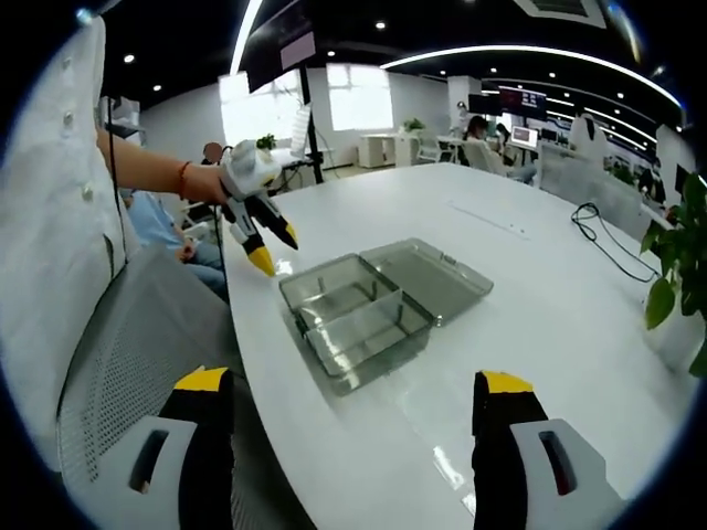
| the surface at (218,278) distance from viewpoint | 94.5 centimeters |
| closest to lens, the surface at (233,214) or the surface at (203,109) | the surface at (233,214) |
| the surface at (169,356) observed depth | 17.0 centimeters |
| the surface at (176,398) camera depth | 7.0 centimeters |
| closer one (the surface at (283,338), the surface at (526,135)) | the surface at (283,338) |
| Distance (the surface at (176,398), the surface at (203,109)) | 540.8 centimeters |
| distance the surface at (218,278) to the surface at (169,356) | 89.1 centimeters |
